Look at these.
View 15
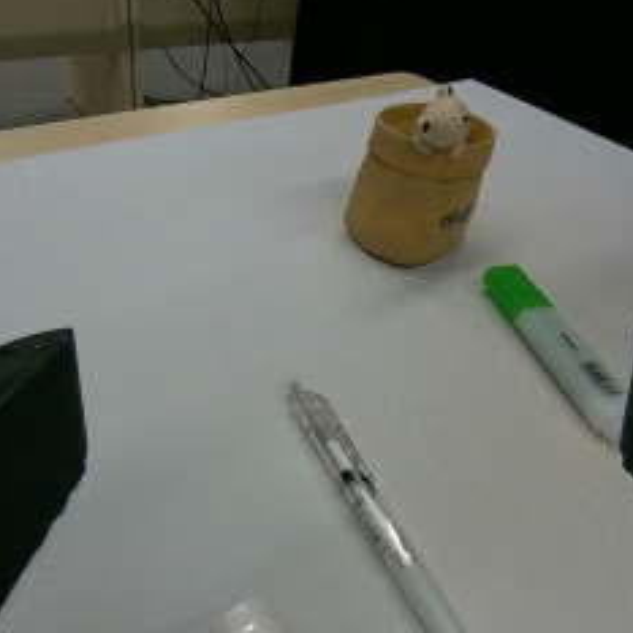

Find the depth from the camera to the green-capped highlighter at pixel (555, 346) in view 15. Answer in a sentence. The depth is 297 millimetres.
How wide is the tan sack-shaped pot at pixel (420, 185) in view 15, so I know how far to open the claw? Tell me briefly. Around 69 millimetres, I'd say.
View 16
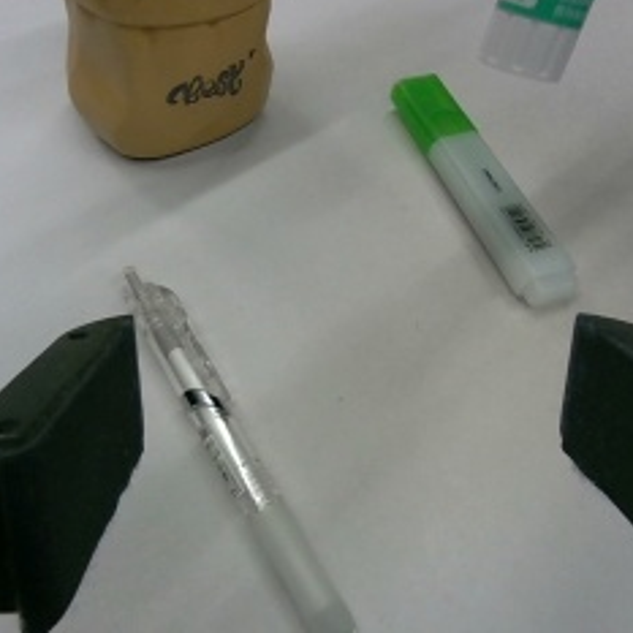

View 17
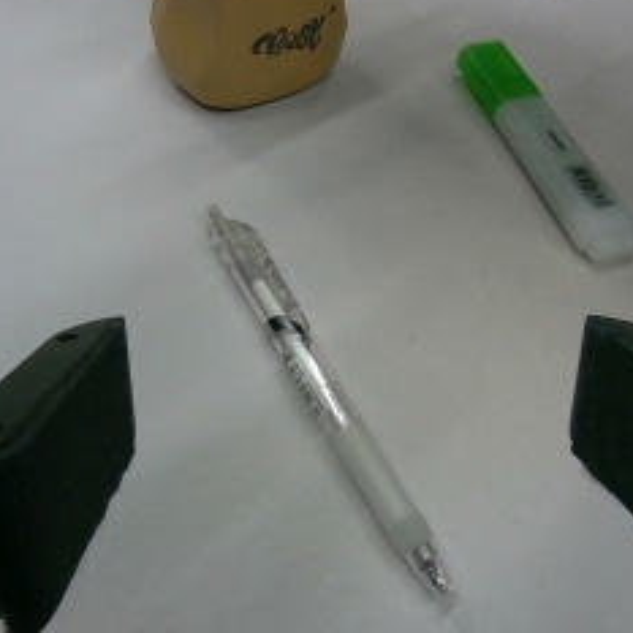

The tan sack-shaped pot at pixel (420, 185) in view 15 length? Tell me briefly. About 103 millimetres.
